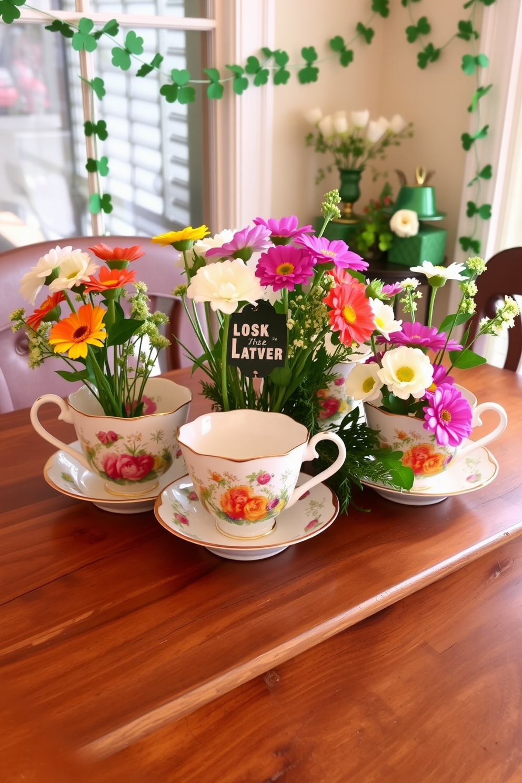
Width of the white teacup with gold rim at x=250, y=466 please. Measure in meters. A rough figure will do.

Looks like 0.11 meters.

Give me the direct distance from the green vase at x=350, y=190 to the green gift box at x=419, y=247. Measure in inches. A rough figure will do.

Roughly 7 inches.

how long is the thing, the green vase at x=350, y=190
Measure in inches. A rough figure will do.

About 4 inches.

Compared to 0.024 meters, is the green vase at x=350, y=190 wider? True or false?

True.

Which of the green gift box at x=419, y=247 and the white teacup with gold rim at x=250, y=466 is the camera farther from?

My answer is the green gift box.

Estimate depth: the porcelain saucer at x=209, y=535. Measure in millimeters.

It's about 753 millimeters away.

